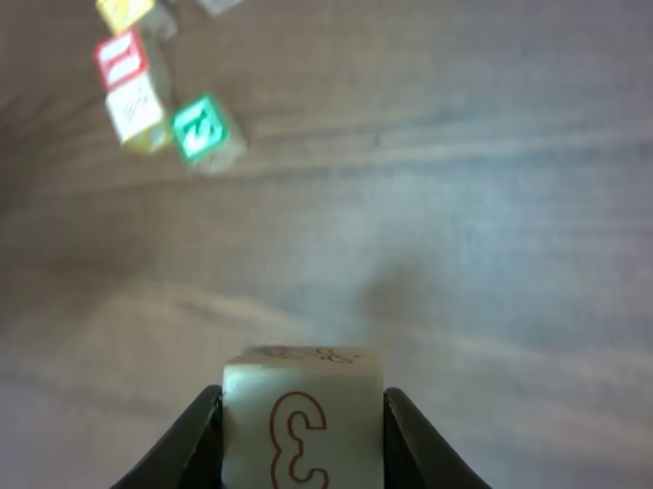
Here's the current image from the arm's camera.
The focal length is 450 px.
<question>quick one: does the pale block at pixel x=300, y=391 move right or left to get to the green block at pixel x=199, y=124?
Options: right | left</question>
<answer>left</answer>
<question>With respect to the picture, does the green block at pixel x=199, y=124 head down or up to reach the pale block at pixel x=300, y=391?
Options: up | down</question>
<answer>down</answer>
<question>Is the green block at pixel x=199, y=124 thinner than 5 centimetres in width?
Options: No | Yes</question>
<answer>Yes</answer>
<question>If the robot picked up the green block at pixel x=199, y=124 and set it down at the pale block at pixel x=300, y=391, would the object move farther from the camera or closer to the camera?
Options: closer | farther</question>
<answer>closer</answer>
